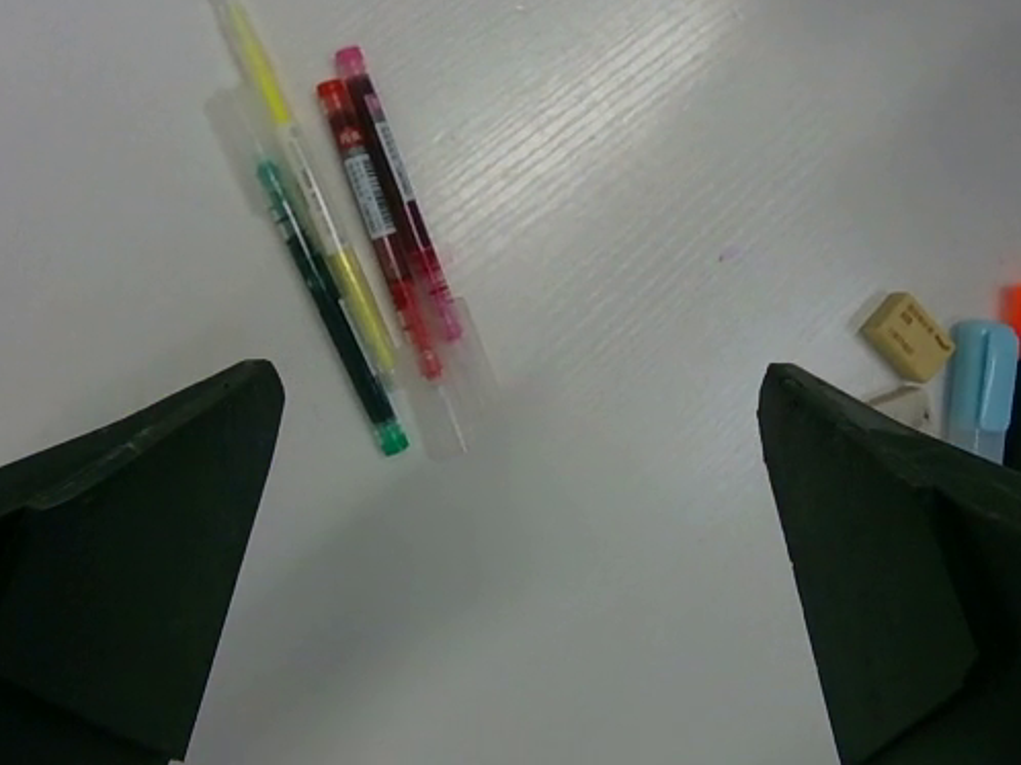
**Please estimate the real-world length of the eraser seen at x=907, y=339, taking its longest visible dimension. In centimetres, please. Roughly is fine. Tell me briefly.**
around 4 centimeters

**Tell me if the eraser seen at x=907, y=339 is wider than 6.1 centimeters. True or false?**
false

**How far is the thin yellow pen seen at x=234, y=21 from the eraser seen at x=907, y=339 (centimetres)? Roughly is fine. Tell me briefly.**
Around 28 centimeters, point to point.

